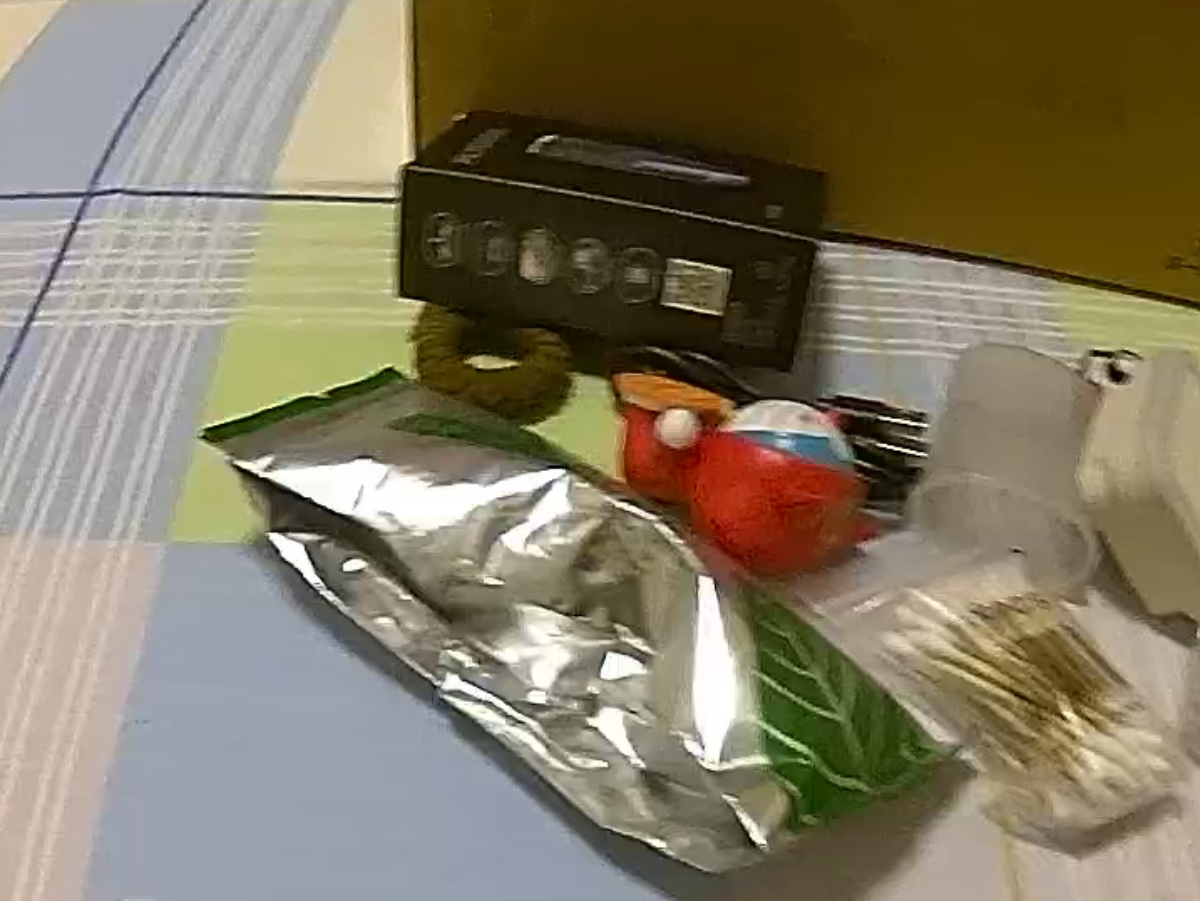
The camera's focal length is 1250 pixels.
What's the range from the camera to the silver foil pouch?
Looks like 0.274m.
Give the 3D distance separating the silver foil pouch at 640,675 and the cardboard box at 1040,41.
Straight line: 0.258m.
Is the width of the silver foil pouch above 0.1m?
Nope
please estimate depth for the cardboard box at 1040,41
It's roughly 0.360m from the lens.
